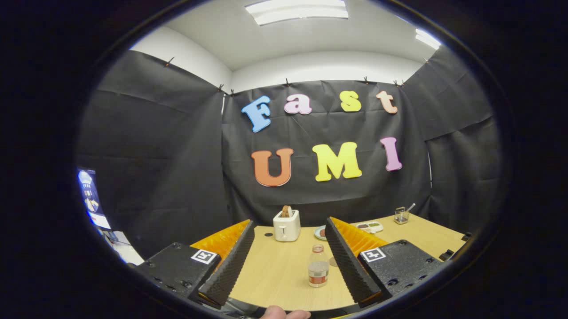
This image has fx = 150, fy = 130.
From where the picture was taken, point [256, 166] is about 112 cm away.
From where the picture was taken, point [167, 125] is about 70 cm away.
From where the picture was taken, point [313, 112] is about 116 cm away.
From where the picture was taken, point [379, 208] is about 93 cm away.
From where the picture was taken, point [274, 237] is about 78 cm away.
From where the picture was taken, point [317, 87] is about 122 cm away.
